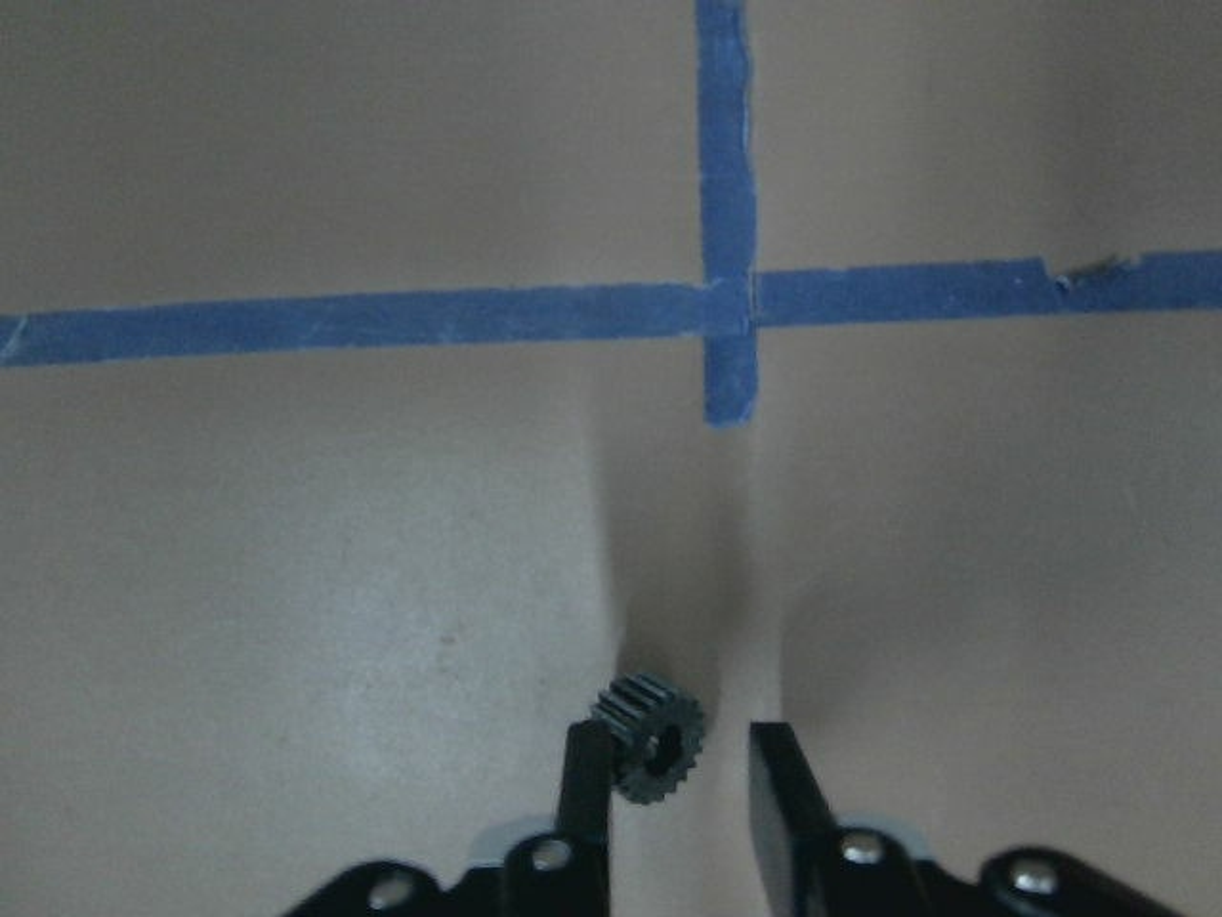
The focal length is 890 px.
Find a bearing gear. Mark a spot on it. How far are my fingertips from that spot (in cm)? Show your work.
Where the fingertips would meet: at (680, 778), depth ≈ 16.0 cm
Bearing gear: at (655, 721), depth ≈ 16.7 cm
Ahead = object depth - fingertip depth = 16.7 - 16.0 = 0.7 cm
Right of the fingertips ≈ -0.4 cm
Down from the fingertips ≈ -0.8 cm
Distance = √(ahead² + right² + down²) = √(0.7² + (-0.4)² + (-0.8)²) = 1.1 cm
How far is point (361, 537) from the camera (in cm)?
17.4
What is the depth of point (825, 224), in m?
0.158
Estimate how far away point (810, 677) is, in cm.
17.1
